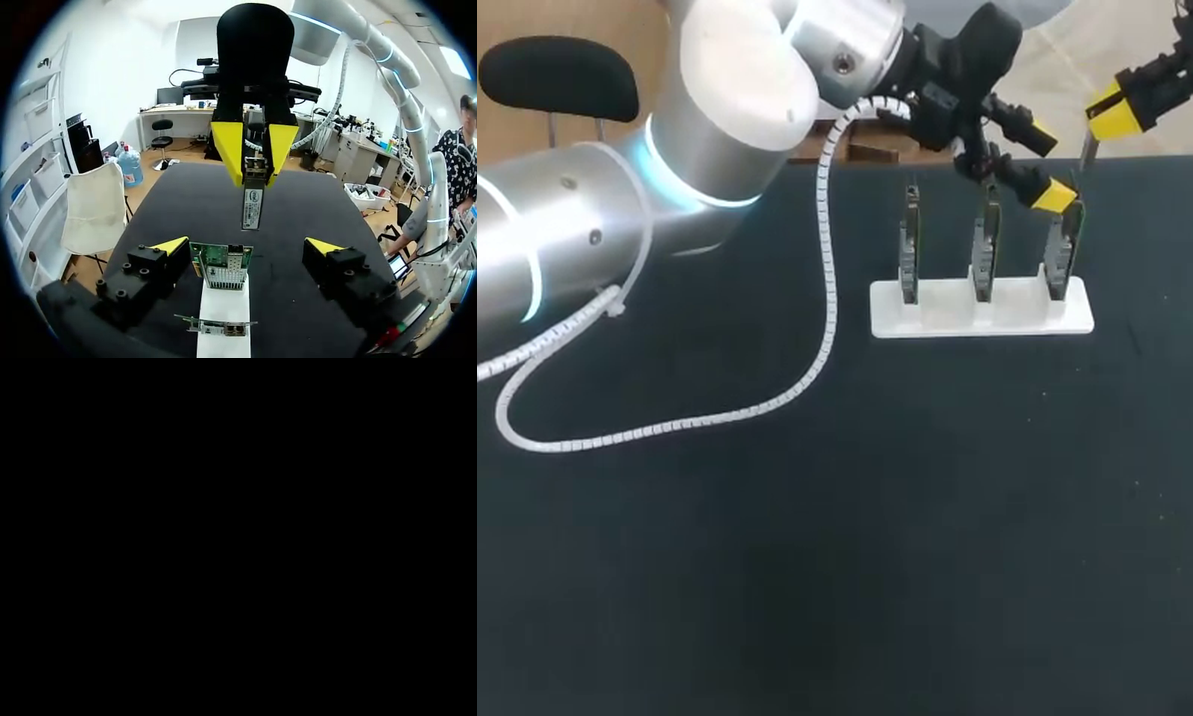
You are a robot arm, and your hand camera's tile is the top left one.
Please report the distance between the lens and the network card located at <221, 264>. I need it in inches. about 6.3in
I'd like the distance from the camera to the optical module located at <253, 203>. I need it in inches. about 4.2in
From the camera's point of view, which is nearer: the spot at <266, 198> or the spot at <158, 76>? the spot at <266, 198>
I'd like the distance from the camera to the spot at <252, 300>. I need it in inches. about 8.4in
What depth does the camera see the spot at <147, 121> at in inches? about 90.3in
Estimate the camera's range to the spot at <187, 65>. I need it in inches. about 85.7in
